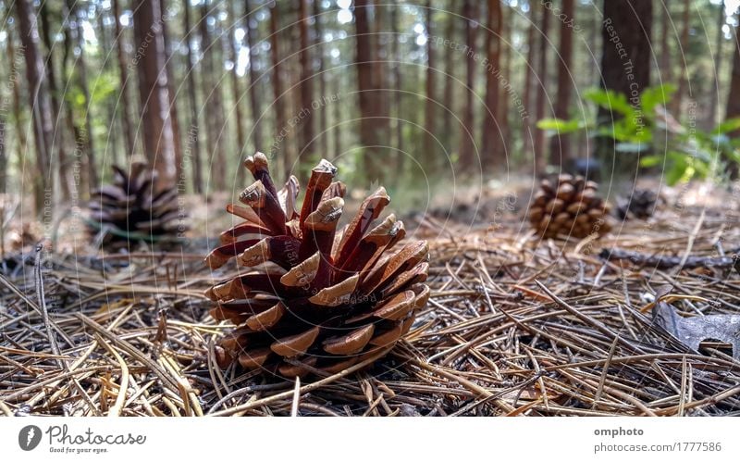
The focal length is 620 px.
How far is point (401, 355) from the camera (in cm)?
24.1
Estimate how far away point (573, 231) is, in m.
0.470
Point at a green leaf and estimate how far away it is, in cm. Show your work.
Location: (561, 125)
Opposite edges: (537, 124), (585, 125)
Size in the image = √((585 − 537)² + (125 − 124)²) = 48 px
Real size ≈ 5.0 cm
Depth = focal length × real size ÷ size in the image = 620 × 5.0 ÷ 48 = 64.6 cm
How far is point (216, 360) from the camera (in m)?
0.243
